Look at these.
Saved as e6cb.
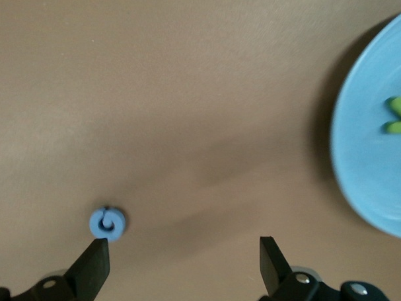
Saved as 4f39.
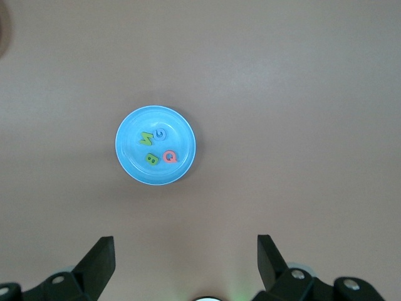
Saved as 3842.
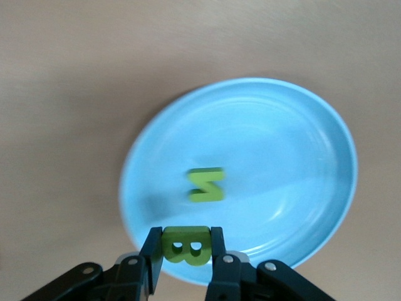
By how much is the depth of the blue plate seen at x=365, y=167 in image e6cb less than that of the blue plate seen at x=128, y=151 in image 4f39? 39.8 cm.
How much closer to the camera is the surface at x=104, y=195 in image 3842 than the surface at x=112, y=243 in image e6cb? 3.3 cm.
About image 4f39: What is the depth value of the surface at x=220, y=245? 66.6 cm.
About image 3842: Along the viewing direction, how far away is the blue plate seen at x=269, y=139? 20.8 cm.
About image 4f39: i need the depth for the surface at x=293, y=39 56.6 cm.
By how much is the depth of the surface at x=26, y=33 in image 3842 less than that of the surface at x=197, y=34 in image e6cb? 3.8 cm.
